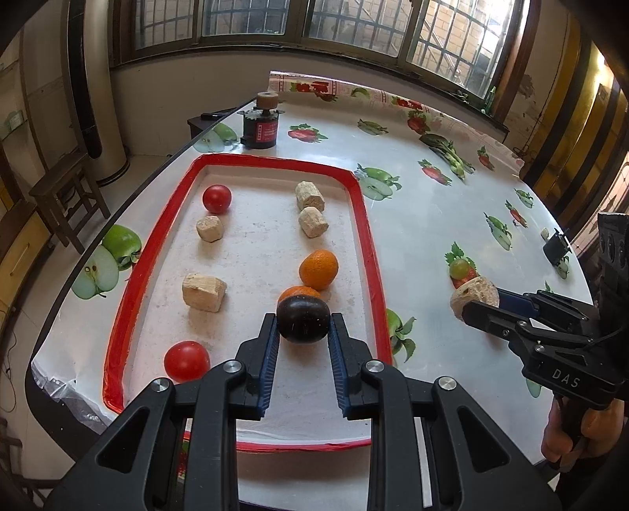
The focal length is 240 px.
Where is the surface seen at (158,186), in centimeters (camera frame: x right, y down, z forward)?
(-17.5, -8.6, 24.9)

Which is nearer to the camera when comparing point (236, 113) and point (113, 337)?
point (113, 337)

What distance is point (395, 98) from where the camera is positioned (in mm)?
473

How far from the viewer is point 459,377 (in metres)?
0.179

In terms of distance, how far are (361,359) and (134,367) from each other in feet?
0.570

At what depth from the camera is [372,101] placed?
0.519 m

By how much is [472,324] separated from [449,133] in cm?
66.7

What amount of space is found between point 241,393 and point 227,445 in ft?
0.081

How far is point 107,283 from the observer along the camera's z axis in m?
0.177

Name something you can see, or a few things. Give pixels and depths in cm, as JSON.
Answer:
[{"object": "dark plum", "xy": [303, 319], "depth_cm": 11.4}, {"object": "red-rimmed tray", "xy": [366, 220], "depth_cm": 24.9}]

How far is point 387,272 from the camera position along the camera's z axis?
245 millimetres

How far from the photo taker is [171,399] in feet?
0.205

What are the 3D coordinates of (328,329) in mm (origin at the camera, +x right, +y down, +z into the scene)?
(13, 37, 121)

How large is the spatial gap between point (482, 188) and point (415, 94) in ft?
3.136

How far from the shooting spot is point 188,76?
1095 millimetres

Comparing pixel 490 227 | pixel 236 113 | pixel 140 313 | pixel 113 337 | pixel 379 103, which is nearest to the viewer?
pixel 113 337

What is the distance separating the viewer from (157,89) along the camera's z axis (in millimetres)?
1143

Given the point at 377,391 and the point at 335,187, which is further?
the point at 335,187
